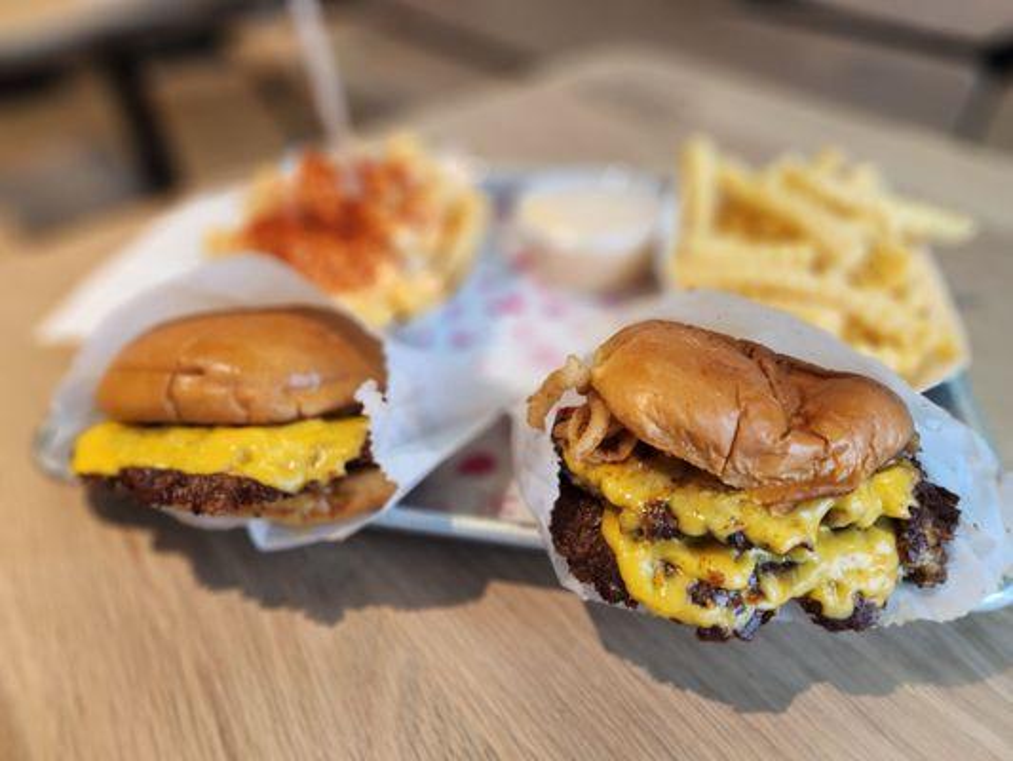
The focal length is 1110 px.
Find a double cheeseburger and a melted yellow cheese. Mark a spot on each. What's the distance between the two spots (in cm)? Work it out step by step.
Double cheeseburger: pixel (738, 482), depth ≈ 32.5 cm
Melted yellow cheese: pixel (740, 507), depth ≈ 33.0 cm
Offset in the image plane ≈ 0.8 cm
Depth offset = 33.0 - 32.5 = 0.5 cm
Straight-line distance = √(offset in the image plane² + depth offset²) = √(0.8² + 0.5²) = 0.9 cm
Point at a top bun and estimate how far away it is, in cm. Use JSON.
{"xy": [747, 411], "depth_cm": 32.6}
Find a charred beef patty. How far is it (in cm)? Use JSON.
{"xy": [664, 526], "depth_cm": 33.4}
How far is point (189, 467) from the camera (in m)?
0.375
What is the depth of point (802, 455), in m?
0.320
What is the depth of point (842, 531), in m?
0.341
